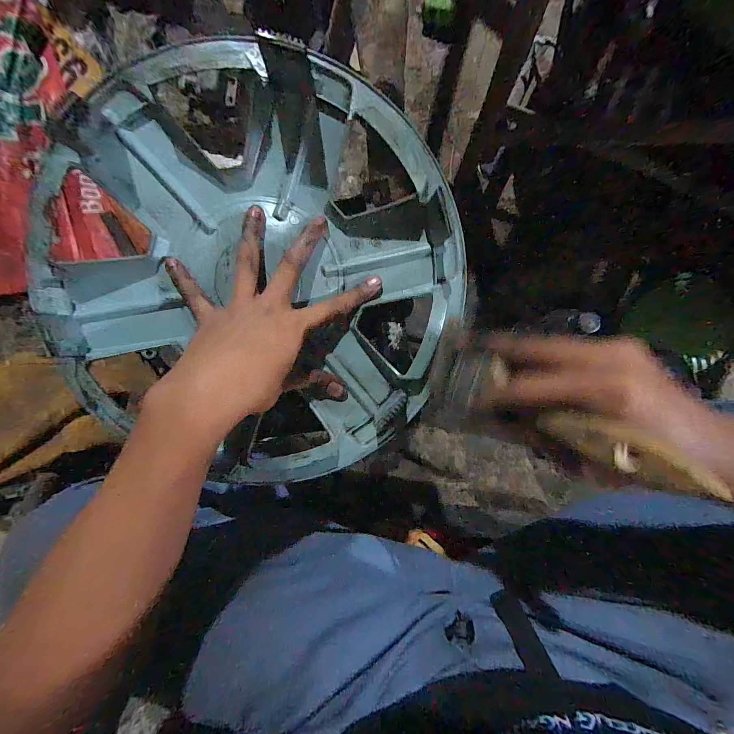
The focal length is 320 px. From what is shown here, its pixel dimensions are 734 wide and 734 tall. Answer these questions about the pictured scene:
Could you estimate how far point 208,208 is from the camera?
0.28m

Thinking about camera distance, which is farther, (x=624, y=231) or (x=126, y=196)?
(x=624, y=231)

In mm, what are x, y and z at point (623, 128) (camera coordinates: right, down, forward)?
(413, -385, 519)

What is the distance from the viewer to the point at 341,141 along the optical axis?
0.27m

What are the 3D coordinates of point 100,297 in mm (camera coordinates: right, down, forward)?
(-231, -60, 279)

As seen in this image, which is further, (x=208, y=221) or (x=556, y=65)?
(x=556, y=65)

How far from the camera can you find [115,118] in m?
0.25

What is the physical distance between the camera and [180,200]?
278mm

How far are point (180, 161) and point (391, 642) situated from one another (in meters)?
0.52

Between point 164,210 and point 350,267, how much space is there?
16.7 centimetres

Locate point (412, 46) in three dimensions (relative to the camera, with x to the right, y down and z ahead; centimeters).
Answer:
(9.9, -70.4, 70.8)

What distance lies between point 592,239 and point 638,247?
7.9cm

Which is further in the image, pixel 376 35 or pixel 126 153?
pixel 376 35

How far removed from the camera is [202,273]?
0.28 meters

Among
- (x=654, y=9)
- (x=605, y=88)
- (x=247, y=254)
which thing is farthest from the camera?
(x=605, y=88)

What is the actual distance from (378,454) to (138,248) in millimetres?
571

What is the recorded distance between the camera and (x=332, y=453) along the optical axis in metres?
0.29

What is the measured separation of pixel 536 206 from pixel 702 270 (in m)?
0.31

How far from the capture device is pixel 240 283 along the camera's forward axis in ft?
0.86

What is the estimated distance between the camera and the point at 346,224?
0.960 feet

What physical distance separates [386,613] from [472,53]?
3.434ft

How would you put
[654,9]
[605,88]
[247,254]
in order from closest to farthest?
[247,254] < [654,9] < [605,88]

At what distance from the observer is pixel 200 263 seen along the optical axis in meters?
0.28
